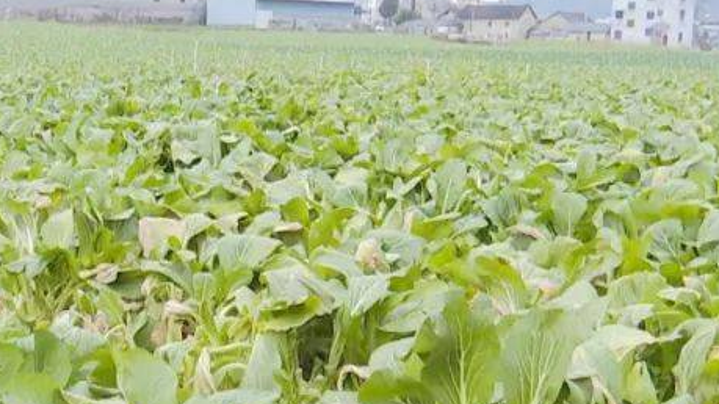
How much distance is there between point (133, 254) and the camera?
4.62 m

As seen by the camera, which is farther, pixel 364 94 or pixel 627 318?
pixel 364 94

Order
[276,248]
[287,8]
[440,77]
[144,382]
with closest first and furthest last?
[144,382] < [276,248] < [440,77] < [287,8]

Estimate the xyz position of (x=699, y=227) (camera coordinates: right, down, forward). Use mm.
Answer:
(1329, 107, 4559)

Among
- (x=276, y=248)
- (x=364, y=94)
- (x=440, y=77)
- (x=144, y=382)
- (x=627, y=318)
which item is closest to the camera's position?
(x=144, y=382)

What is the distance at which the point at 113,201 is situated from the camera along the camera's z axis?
4.76 meters

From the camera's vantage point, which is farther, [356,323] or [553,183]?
[553,183]

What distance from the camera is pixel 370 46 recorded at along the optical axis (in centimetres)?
4211

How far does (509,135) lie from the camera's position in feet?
26.2

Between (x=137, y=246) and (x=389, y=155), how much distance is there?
1.91 meters

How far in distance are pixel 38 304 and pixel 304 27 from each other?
220 feet

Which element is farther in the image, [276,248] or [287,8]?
[287,8]

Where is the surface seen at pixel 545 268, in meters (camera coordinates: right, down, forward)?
(0.63, 0.23, 3.88)

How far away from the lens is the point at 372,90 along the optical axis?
12892mm

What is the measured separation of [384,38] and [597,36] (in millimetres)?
29783

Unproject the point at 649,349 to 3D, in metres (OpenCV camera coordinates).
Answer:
(0.72, 0.37, 2.88)

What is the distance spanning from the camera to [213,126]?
6838mm

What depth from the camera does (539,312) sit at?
232 cm

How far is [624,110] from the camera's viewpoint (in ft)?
35.7

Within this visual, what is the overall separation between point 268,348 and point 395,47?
128ft

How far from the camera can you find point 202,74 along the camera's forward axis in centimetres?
1537

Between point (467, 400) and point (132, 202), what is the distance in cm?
274

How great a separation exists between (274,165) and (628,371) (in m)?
4.01
